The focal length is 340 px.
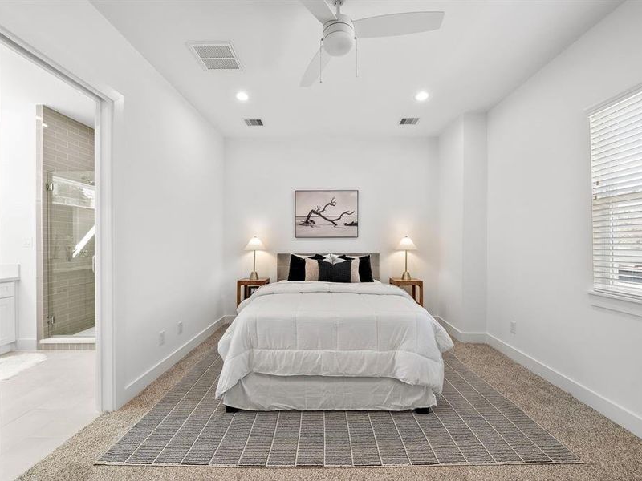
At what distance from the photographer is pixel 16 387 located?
2752mm

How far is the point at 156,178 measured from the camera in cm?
296

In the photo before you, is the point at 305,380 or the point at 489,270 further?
the point at 489,270

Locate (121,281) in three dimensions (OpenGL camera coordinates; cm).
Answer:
(-143, -30, -246)

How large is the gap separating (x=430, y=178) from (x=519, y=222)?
1.71m

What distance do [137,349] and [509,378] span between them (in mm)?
3073

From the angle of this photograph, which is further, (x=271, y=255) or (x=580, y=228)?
(x=271, y=255)

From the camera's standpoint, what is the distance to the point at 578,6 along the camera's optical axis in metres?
2.14

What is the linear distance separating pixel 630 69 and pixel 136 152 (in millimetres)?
3435

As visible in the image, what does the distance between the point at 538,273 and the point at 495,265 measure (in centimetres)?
73

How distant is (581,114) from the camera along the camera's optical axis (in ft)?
8.16

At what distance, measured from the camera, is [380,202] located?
15.7 ft

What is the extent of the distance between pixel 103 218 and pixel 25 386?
1.63 metres

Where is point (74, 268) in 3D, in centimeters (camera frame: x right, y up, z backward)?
(-289, -33, -402)

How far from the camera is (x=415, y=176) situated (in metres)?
4.78

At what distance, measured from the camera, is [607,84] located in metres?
2.25

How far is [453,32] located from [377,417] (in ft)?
8.97

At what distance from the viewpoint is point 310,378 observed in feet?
7.69

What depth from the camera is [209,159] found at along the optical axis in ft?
14.0

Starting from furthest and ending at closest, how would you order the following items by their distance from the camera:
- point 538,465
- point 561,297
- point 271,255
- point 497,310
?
1. point 271,255
2. point 497,310
3. point 561,297
4. point 538,465

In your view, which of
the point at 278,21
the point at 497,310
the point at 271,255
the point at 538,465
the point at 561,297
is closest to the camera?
the point at 538,465

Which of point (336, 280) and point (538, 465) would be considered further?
point (336, 280)

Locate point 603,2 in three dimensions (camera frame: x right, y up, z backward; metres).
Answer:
(1.77, 1.49, -2.10)
